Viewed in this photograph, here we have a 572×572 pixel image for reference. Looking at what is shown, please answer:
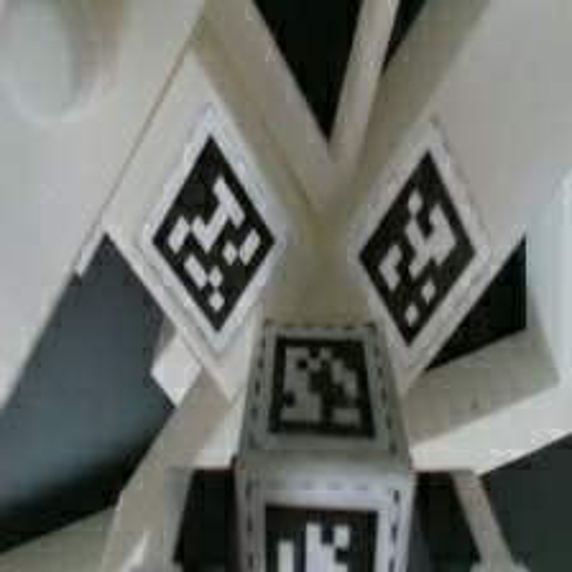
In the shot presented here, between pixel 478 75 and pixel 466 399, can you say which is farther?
pixel 466 399

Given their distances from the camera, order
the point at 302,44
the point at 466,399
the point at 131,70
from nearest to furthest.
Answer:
1. the point at 131,70
2. the point at 302,44
3. the point at 466,399

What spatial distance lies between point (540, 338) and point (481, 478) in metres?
0.07

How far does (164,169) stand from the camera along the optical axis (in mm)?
90

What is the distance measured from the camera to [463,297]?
105 millimetres

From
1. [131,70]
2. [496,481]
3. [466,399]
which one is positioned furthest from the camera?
[496,481]

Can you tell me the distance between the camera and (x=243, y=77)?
96 millimetres

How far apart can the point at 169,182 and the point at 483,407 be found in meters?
0.17

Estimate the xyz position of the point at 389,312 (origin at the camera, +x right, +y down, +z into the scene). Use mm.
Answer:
(26, 5, 104)

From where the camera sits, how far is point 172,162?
90 millimetres

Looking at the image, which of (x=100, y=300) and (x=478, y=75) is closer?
(x=478, y=75)

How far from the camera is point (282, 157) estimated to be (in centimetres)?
10.0

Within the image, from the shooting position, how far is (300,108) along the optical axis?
0.10 m

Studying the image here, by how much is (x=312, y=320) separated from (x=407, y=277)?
0.97 inches

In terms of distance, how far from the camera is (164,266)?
0.313 ft

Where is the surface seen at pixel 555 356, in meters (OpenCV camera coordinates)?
(0.127, 0.020, 0.194)

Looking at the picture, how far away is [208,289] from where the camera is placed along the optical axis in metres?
0.10

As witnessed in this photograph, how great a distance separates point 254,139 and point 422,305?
0.05 metres

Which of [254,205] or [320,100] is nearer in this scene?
[254,205]

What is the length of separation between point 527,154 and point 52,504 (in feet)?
0.84

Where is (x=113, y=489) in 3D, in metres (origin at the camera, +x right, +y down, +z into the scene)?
(-0.103, 0.068, 0.236)

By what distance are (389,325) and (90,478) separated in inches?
7.84

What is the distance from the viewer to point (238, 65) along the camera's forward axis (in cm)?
9.5
